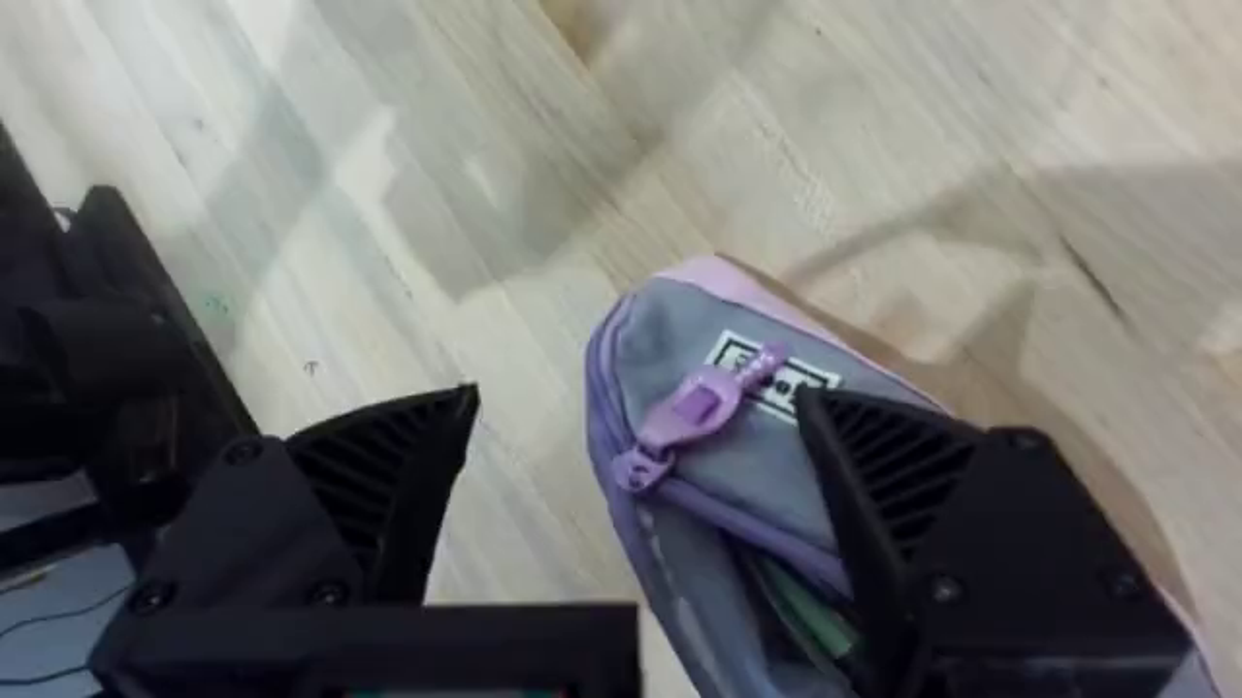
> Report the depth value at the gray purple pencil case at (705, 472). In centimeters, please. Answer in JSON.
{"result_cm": 18.8}
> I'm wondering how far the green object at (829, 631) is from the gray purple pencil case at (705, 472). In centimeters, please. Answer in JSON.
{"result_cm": 4.9}
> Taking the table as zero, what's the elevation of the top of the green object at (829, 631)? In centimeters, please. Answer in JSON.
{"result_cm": 9.3}
